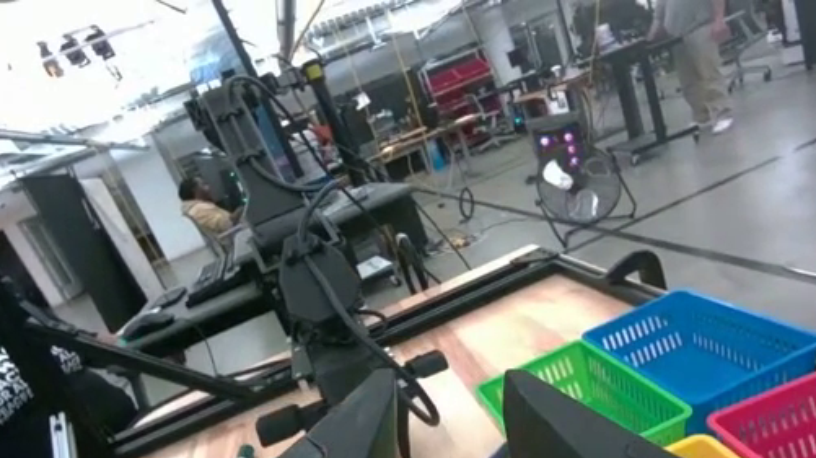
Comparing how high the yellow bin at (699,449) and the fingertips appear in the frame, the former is lower.
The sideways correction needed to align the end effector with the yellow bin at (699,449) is 17.6 centimetres to the right.
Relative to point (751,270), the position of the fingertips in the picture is lower.
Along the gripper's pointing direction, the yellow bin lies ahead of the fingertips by 17.7 centimetres.
